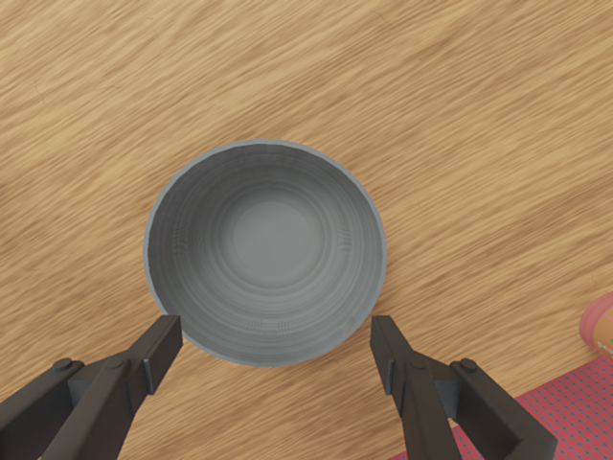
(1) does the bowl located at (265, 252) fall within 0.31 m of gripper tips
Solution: Yes.
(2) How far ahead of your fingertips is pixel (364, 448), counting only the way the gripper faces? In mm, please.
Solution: Still 140 mm.
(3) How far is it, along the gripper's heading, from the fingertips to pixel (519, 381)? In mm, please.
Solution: 147 mm or so.
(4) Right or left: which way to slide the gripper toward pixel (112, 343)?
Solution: From what I can see, left.
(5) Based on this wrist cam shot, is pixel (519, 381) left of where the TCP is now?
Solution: No.
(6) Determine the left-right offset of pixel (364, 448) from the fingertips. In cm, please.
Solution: Probably 7 cm to the right.
